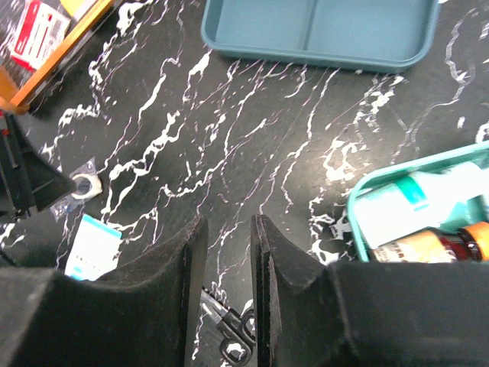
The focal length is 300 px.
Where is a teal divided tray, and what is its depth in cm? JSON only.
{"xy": [383, 36], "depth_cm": 28.5}
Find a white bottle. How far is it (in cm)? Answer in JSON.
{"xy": [418, 202], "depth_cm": 23.0}
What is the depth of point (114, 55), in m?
0.369
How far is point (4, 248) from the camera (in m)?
0.405
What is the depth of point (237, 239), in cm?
31.8
